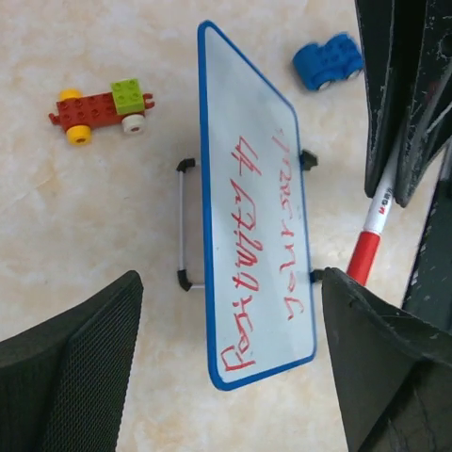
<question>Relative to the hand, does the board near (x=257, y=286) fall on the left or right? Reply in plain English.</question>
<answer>The board near (x=257, y=286)? right.</answer>
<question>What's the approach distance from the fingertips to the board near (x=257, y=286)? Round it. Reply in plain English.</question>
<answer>0.11 metres along the approach axis.</answer>
